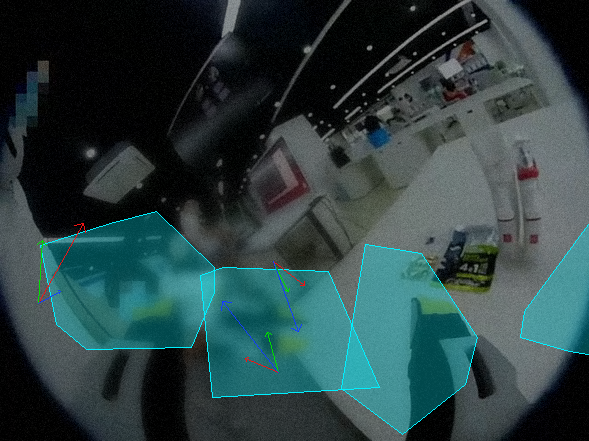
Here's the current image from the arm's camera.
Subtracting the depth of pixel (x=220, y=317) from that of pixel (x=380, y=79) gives 3.99 m.
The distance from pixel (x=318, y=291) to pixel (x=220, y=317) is 0.30 m.
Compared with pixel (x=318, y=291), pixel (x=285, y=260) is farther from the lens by 1.17 m.
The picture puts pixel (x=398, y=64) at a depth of 3.57 m.
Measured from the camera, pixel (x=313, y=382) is 0.23 m away.
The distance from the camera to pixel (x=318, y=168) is 4.41 m.
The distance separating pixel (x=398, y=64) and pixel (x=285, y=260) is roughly 5.79 m.
